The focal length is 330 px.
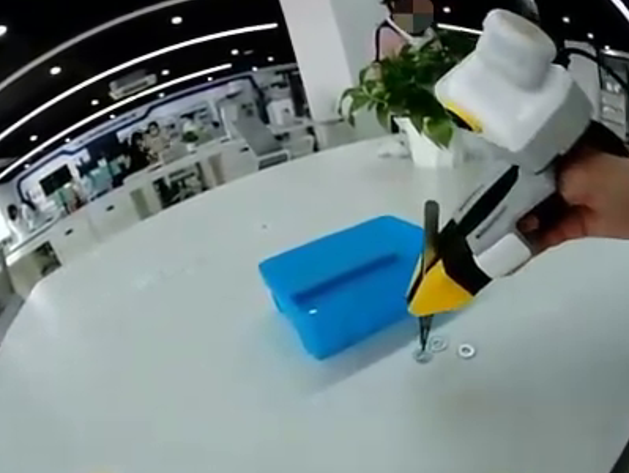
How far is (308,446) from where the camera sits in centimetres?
19.8

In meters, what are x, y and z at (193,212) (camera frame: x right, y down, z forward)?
(-0.328, -0.078, 0.875)

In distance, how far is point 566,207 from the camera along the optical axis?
0.17m

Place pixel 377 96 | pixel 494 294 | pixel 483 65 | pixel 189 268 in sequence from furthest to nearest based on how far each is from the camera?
pixel 377 96 → pixel 189 268 → pixel 494 294 → pixel 483 65

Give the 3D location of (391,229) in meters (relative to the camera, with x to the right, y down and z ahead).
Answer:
(0.092, -0.011, 0.393)

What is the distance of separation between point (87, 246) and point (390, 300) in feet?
8.15

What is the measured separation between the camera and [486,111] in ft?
0.47

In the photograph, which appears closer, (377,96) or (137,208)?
(377,96)

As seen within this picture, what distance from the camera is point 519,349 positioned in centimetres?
23.5

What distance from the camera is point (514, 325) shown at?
26.1cm

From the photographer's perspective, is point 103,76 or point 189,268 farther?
point 103,76

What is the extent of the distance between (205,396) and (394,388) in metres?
0.17

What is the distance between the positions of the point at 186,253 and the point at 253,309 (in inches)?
11.39

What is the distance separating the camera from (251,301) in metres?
0.39

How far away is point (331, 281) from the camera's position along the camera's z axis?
1.234 ft

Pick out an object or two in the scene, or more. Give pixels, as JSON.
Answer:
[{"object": "tweezers", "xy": [428, 238]}]

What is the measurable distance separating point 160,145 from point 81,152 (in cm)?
116.0

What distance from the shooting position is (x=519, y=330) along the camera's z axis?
0.26 m
